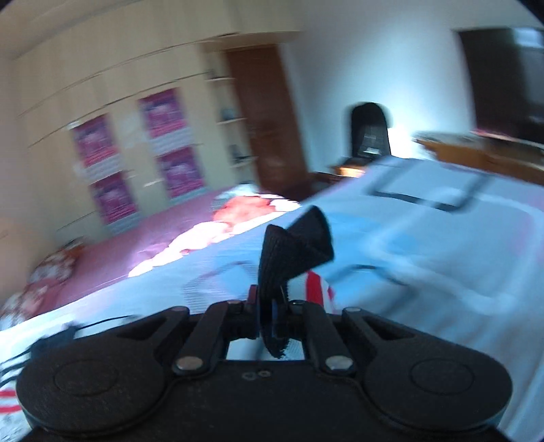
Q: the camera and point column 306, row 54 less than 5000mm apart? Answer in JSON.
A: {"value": true}
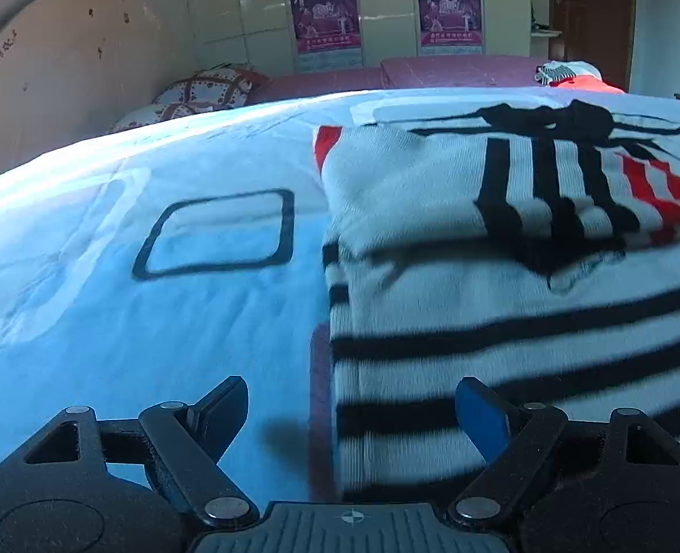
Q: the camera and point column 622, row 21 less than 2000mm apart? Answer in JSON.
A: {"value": false}
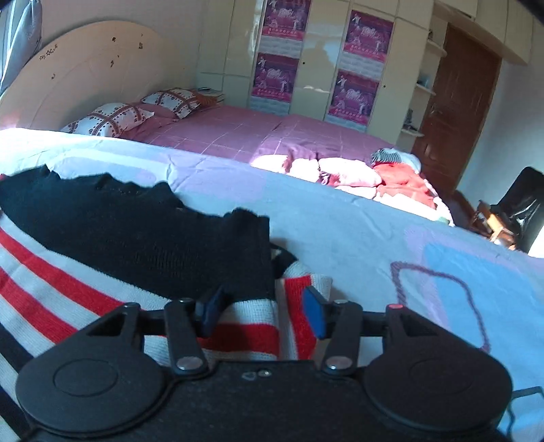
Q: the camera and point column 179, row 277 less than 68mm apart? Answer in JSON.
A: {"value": false}
